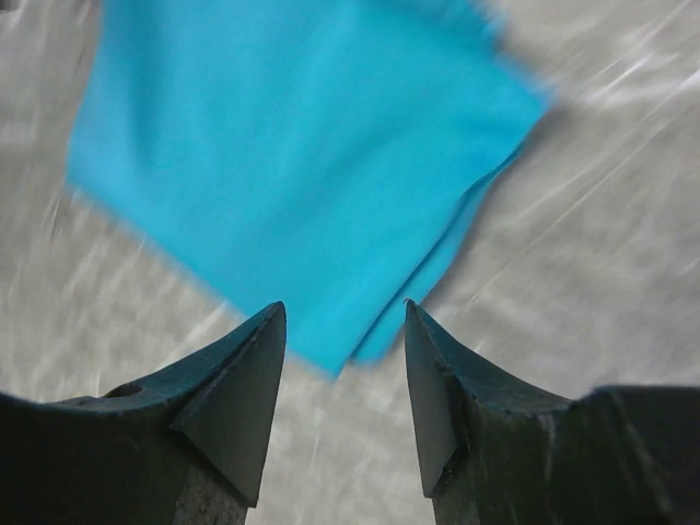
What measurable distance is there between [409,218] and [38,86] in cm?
30.4

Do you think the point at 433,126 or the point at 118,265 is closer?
the point at 433,126

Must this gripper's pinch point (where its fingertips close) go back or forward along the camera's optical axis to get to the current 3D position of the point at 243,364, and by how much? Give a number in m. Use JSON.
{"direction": "back", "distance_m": 0.052}

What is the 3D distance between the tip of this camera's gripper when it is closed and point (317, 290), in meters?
0.088

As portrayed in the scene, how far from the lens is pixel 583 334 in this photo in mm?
216

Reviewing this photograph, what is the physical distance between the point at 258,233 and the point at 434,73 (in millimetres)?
120

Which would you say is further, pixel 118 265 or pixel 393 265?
pixel 118 265

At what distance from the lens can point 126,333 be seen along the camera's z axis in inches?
13.43

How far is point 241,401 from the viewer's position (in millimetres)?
96

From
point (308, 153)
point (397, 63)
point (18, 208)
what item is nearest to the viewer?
point (397, 63)

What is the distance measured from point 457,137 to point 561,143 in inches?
2.00

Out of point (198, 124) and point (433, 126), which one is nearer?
point (433, 126)

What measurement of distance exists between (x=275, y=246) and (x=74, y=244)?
0.687ft

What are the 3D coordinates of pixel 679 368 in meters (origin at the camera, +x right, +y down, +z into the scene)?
(0.153, 0.051, 0.203)

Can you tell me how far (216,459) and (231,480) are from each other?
13 millimetres

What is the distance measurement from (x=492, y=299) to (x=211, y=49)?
7.77 inches

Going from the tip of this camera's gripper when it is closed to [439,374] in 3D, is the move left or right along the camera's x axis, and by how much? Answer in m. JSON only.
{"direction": "right", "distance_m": 0.021}

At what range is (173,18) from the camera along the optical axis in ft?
0.738

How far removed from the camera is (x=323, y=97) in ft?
0.686

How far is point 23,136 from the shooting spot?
335 mm

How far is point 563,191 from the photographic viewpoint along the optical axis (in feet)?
0.671

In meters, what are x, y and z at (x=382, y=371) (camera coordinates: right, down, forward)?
(0.015, 0.068, 0.263)

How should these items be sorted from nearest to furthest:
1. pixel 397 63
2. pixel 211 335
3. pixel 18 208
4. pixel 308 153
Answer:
1. pixel 397 63
2. pixel 308 153
3. pixel 211 335
4. pixel 18 208

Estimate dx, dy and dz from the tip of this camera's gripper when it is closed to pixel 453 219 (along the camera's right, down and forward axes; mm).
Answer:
(51, -38, 59)

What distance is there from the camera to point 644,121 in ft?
0.612

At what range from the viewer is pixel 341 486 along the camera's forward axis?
0.295 metres

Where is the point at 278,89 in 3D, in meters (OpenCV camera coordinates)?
(-0.040, -0.086, 0.215)
